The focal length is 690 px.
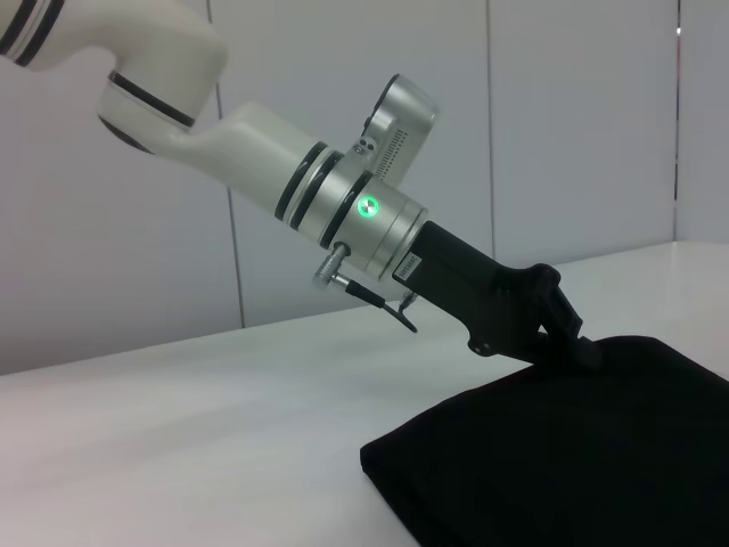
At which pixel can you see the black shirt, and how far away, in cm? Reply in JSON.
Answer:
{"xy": [571, 456], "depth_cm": 41.8}

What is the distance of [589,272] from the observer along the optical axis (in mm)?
1000

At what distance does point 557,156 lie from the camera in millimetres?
1051

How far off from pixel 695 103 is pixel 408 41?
1.752ft

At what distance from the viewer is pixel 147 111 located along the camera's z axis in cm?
45.3

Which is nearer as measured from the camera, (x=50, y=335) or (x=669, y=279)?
(x=50, y=335)

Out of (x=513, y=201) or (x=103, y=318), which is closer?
(x=103, y=318)

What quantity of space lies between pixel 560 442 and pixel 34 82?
626 mm

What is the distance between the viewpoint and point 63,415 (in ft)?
1.801

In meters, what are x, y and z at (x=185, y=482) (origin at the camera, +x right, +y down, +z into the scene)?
(-0.112, 0.125, 0.418)

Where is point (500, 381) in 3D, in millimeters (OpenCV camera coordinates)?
(102, 84, 547)

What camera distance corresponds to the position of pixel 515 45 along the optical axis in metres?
0.985

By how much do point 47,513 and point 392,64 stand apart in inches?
26.98

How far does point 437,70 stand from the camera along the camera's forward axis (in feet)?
3.060

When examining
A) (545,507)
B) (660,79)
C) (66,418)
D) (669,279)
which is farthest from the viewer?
(660,79)

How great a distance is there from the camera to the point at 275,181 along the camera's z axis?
1.503ft

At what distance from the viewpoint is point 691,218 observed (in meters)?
1.176

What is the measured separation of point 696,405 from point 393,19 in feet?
2.030
